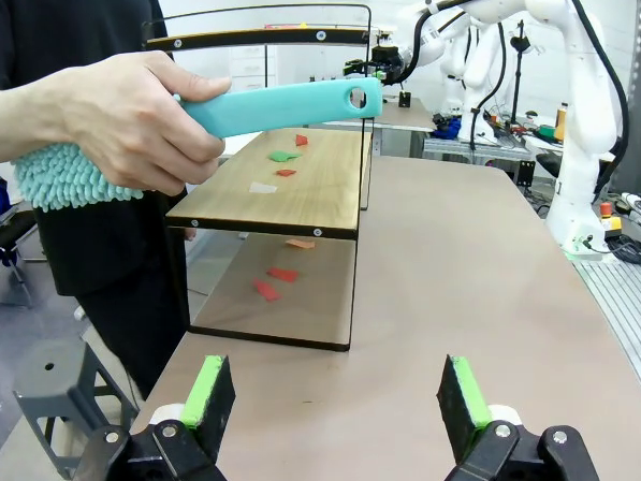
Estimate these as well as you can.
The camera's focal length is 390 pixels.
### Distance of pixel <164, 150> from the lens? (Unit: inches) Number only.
9.3

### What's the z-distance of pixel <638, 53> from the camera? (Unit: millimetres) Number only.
2749

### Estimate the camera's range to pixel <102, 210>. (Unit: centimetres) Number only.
53.5

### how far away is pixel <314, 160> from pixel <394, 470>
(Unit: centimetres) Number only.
40.7

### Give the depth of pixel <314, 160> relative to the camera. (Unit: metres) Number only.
0.544

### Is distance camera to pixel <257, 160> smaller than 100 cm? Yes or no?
Yes.

